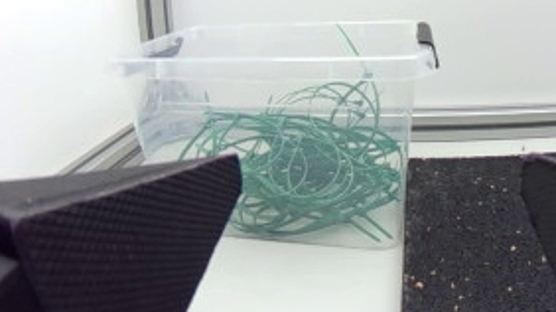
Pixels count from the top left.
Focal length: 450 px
What's the depth to the bin @ (160, 68) (millimeters)?

347 mm

The spot at pixel (555, 127) and the spot at pixel (369, 109): which is further from the camera?

The spot at pixel (555, 127)

What is the distance between the camera and the spot at pixel (489, 97) (millimeters)?

578 mm

Camera distance of the spot at pixel (83, 40) (millimeters)?

517 mm

i need the depth for the spot at pixel (525, 253)
(Unit: millimeters)

321 mm

What is the distance between the camera and the spot at pixel (225, 204) (millimeters)?

116 mm

